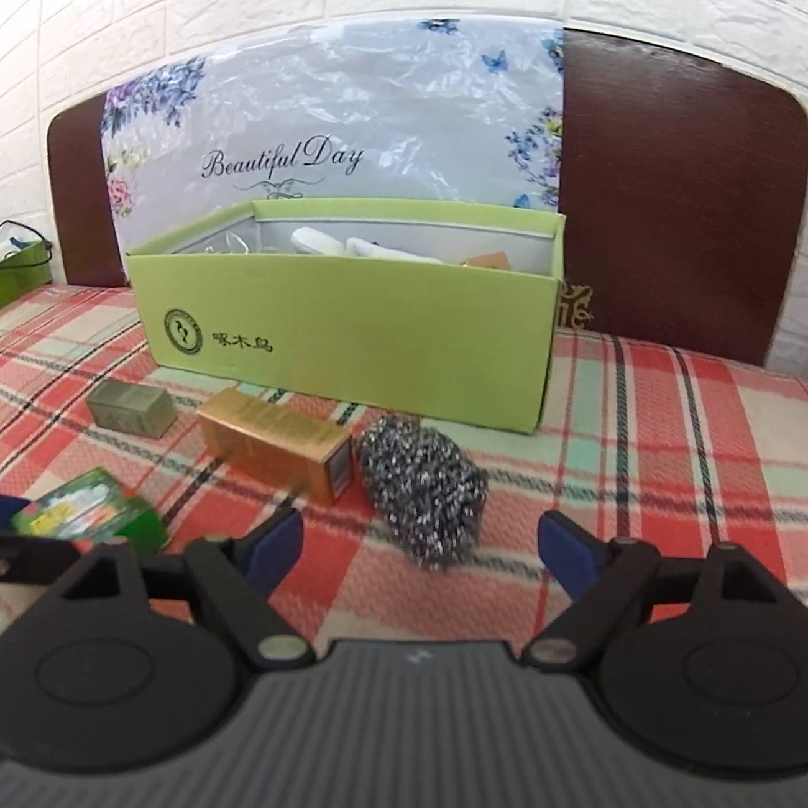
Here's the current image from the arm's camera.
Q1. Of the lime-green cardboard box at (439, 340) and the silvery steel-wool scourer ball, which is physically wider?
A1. The lime-green cardboard box

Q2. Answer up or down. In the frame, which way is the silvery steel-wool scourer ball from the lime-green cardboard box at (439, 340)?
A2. Down

